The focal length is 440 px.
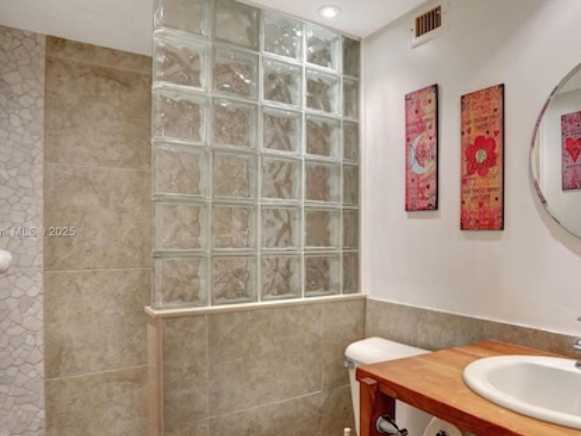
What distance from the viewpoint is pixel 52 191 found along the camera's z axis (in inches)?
93.4

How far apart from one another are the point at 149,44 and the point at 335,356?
6.09 ft

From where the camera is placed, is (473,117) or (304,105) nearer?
(473,117)

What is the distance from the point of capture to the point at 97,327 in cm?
243

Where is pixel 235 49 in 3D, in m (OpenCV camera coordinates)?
(-0.22, -0.72, 1.96)

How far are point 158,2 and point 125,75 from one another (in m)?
0.79

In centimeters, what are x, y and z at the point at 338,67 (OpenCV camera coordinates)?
(25, -74, 221)

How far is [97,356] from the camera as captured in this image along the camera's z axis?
2.42 meters

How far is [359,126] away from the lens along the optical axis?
226 centimetres

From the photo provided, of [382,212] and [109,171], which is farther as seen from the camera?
[109,171]

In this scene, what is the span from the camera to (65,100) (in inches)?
94.8

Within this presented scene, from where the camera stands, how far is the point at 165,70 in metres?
1.84

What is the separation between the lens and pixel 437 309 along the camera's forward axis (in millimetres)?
1749

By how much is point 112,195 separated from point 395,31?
166 centimetres

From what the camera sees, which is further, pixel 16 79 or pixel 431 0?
pixel 16 79

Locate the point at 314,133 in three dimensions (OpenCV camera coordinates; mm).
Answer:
(123, -401, 2143)

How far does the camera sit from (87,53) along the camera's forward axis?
2461 millimetres

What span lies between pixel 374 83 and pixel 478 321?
1241 mm

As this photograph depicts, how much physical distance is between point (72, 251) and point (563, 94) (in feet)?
7.58

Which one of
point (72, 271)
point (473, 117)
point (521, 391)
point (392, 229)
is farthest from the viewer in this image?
point (72, 271)

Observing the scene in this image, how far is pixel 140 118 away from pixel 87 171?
400mm

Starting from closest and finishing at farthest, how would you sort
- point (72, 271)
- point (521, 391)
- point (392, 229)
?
point (521, 391) < point (392, 229) < point (72, 271)

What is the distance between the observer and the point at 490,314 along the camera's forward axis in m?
1.52
